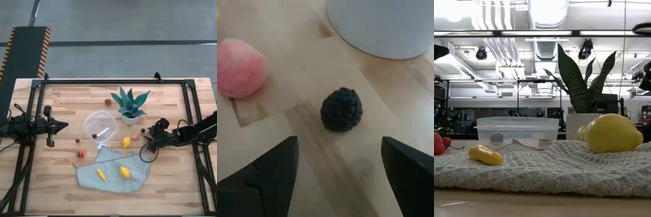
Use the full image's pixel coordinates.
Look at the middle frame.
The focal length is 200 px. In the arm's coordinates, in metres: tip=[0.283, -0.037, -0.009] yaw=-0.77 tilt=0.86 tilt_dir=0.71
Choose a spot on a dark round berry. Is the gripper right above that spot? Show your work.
Dark round berry: pixel (341, 109)
Where the gripper would land: (343, 148)
Gap right in the picture ≈ -0.003 m
Gap up in the picture ≈ 0.016 m
Picture right, in the arm's axes = (cos(yaw), sin(yaw)) = (cos(-0.77), sin(-0.77)) = (0.718, -0.696)
Picture up, in the arm's axes = (-sin(yaw), cos(yaw)) = (0.696, 0.718)
Move = gap right * picture right + gap up * picture up = -0.003 * (0.718, -0.696) + 0.016 * (0.696, 0.718) = (0.009, 0.014) m
New position = tip + move = (0.283, -0.037) + (0.009, 0.014) = (0.292, -0.023) m
Distance to move = sqrt(0.009^2 + 0.014^2) = 0.017 m
Lined up (within 0.02 m)? 0.017 < 0.02, so yes
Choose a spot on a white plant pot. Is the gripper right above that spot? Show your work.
White plant pot: pixel (395, 25)
Where the gripper would land: (343, 148)
Gap right in the picture ≈ 0.032 m
Gap up in the picture ≈ 0.074 m
Picture right, in the arm's axes = (cos(yaw), sin(yaw)) = (cos(-0.77), sin(-0.77)) = (0.718, -0.696)
Picture up, in the arm's axes = (-sin(yaw), cos(yaw)) = (0.696, 0.718)
Move = gap right * picture right + gap up * picture up = 0.032 * (0.718, -0.696) + 0.074 * (0.696, 0.718) = (0.074, 0.031) m
New position = tip + move = (0.283, -0.037) + (0.074, 0.031) = (0.357, -0.006) m
Distance to move = sqrt(0.074^2 + 0.031^2) = 0.080 m
Lined up (within 0.02 m)? 0.080 >= 0.02, so no
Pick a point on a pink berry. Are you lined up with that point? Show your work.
Pink berry: pixel (238, 68)
Where the gripper would land: (343, 148)
Gap right in the picture ≈ -0.059 m
Gap up in the picture ≈ 0.033 m
Picture right, in the arm's axes = (cos(yaw), sin(yaw)) = (cos(-0.77), sin(-0.77)) = (0.718, -0.696)
Picture up, in the arm's axes = (-sin(yaw), cos(yaw)) = (0.696, 0.718)
Move = gap right * picture right + gap up * picture up = -0.059 * (0.718, -0.696) + 0.033 * (0.696, 0.718) = (-0.019, 0.065) m
New position = tip + move = (0.283, -0.037) + (-0.019, 0.065) = (0.264, 0.028) m
Distance to move = sqrt((-0.019)^2 + 0.065^2) = 0.068 m
Lined up (within 0.02 m)? 0.068 >= 0.02, so no
